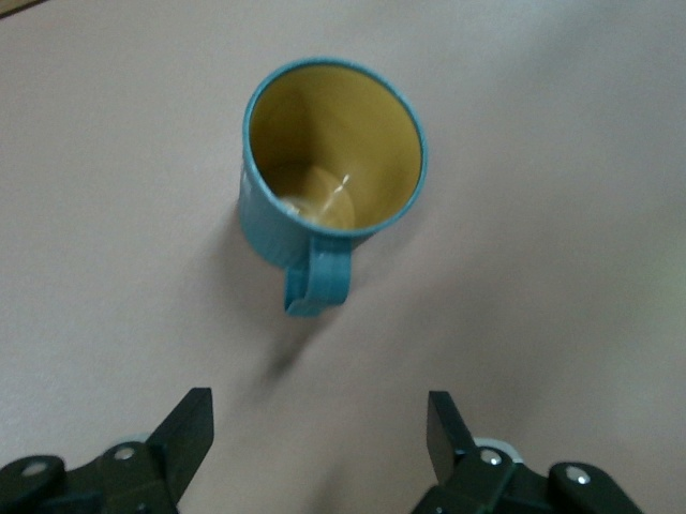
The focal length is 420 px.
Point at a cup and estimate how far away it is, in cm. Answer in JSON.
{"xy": [334, 145], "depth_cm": 24.7}
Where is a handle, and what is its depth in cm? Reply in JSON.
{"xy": [317, 286], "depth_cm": 17.2}
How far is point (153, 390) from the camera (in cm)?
21.9
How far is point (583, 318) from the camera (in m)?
0.31
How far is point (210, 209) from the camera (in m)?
0.25
